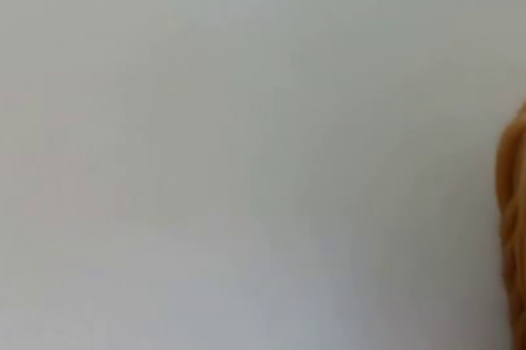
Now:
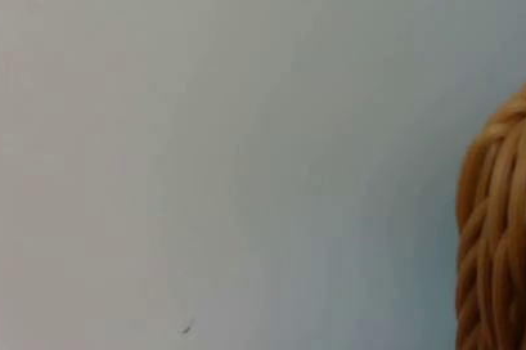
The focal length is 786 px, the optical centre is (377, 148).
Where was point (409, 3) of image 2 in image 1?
out of view
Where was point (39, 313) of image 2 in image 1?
[309, 216]
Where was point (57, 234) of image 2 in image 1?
[351, 92]
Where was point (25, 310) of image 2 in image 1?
[290, 208]
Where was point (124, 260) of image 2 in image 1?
[436, 153]
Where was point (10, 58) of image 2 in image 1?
out of view
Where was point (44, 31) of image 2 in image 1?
out of view
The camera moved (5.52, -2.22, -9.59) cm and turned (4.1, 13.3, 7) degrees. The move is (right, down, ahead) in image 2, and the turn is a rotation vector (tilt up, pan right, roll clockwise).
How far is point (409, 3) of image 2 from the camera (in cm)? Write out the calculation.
Same point in image 1: out of view, so can't triangulate
Depth by eye ≈ 32.0 cm
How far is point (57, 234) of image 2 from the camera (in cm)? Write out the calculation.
Same point in image 1: (351, 92)
Lens distortion: small
Corrected for the turn = (351, 92) rotated by (-4.1, -13.3, -7) degrees = (161, 163)
Parallax in x = 161 - 57 = 104 px
Pixels from centre = 161 - 377 = -216 px
Depth = (focal length × move right - pixels from centre × move ahead) / parallax = (786 × 5.52 - (-216) × (-9.59)) / 104 = (4338.72 - 2071.44) / 104 = 2267.28 / 104 = 21.8 cm
